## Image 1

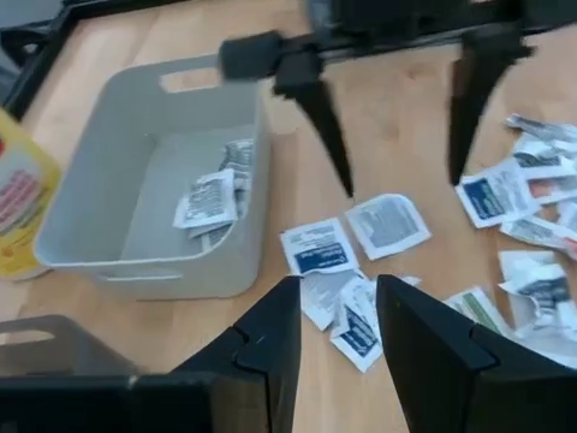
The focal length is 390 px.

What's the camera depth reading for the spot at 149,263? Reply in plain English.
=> The camera sees the spot at 149,263 at a depth of 9.2 inches.
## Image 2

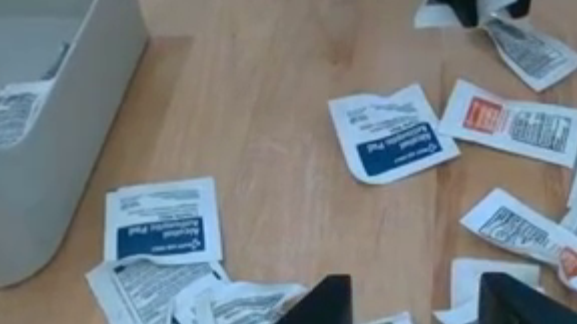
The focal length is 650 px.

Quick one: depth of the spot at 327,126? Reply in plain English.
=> The spot at 327,126 lies at roughly 12.6 inches from the camera.
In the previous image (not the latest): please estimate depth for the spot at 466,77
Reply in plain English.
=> From the lens, the spot at 466,77 is about 7.7 inches away.
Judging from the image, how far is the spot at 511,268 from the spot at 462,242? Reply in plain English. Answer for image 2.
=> The spot at 511,268 and the spot at 462,242 are 0.9 inches apart.
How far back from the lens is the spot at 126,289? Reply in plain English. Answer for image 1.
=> The distance from the camera to the spot at 126,289 is 11.1 inches.
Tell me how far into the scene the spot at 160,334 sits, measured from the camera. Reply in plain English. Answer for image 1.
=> From where the picture was taken, the spot at 160,334 is about 11.5 inches away.
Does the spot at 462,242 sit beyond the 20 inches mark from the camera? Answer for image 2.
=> No
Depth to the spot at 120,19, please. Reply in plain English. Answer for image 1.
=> The spot at 120,19 is at a depth of 22.4 inches.
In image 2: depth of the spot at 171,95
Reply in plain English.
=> The scene depth at the spot at 171,95 is 13.9 inches.
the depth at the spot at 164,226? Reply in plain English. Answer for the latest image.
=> In camera coordinates, the spot at 164,226 has a depth of 11.5 inches.
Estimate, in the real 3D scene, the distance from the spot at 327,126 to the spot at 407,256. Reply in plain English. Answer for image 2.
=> Straight-line distance, the spot at 327,126 to the spot at 407,256: 3.3 inches.
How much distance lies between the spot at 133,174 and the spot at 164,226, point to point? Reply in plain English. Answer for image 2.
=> From the spot at 133,174 to the spot at 164,226 it is 1.6 inches.
